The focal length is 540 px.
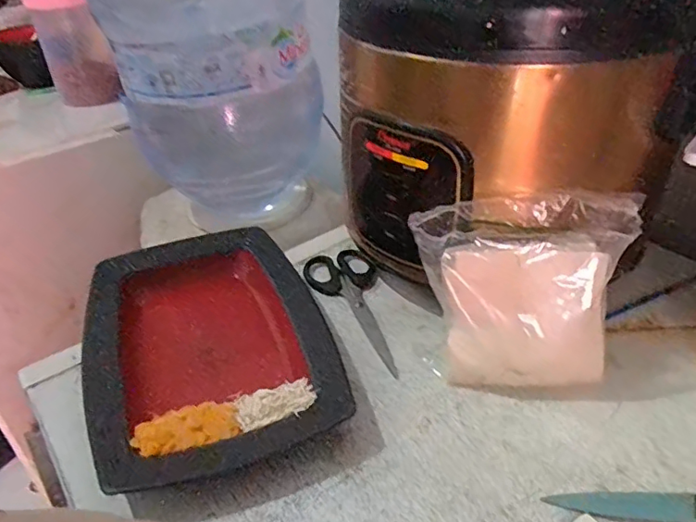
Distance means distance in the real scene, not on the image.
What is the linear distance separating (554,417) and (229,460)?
0.692 feet

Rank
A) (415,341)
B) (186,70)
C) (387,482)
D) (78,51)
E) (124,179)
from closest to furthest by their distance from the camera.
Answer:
(387,482) < (415,341) < (186,70) < (124,179) < (78,51)

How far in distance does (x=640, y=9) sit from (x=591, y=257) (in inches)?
5.93

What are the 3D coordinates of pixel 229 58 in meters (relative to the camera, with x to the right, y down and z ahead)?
(-0.122, -0.209, 0.546)

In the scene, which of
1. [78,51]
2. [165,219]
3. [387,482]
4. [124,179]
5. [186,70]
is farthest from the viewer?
[78,51]

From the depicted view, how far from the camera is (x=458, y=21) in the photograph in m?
0.358

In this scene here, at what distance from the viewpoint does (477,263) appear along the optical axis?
34.7 centimetres

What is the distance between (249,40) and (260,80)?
1.68 inches

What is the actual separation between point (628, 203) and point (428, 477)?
0.209m

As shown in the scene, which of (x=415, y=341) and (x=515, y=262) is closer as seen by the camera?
(x=515, y=262)

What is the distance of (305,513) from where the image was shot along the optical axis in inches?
12.16

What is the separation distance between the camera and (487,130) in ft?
1.348

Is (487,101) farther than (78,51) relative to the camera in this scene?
No

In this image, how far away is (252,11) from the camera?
545mm

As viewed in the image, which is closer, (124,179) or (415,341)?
(415,341)

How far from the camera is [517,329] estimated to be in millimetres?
356

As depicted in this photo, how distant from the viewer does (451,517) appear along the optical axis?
30.5 centimetres

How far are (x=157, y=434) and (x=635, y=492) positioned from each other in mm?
280

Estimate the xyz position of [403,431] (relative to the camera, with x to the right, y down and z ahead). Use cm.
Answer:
(3.6, 11.2, 35.6)

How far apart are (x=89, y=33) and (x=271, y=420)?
0.924m

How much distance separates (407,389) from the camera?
385 millimetres

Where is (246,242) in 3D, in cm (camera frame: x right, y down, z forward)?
(-9.7, -1.7, 50.3)

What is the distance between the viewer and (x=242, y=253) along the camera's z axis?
0.496 metres
